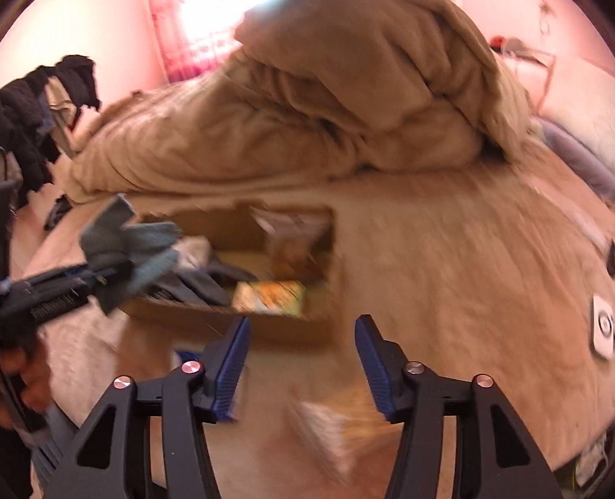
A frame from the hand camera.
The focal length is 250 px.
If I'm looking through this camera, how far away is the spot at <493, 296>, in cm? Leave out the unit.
22
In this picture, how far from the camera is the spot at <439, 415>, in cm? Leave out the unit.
5
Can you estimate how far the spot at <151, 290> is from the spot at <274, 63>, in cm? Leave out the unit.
33
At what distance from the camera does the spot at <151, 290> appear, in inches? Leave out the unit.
7
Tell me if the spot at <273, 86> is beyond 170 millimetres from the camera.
yep
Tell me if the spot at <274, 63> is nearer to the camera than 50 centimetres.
yep
